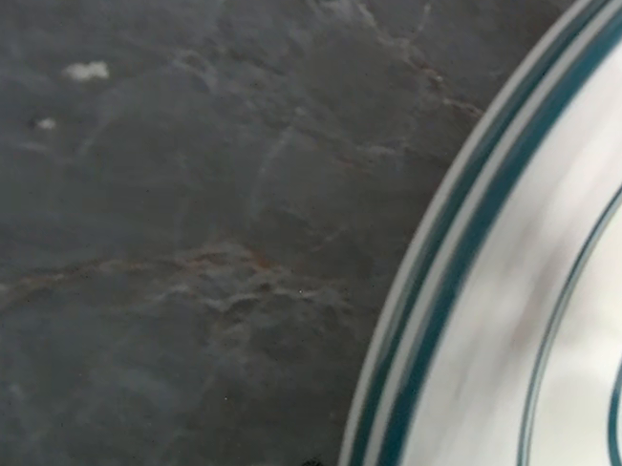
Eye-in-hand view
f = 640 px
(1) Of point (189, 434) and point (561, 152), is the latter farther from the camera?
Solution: No
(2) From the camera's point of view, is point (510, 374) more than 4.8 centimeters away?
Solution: Yes
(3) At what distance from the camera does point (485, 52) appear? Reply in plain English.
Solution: Roughly 10.3 centimeters from the viewpoint.
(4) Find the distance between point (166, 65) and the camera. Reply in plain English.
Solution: Approximately 9.3 centimeters.
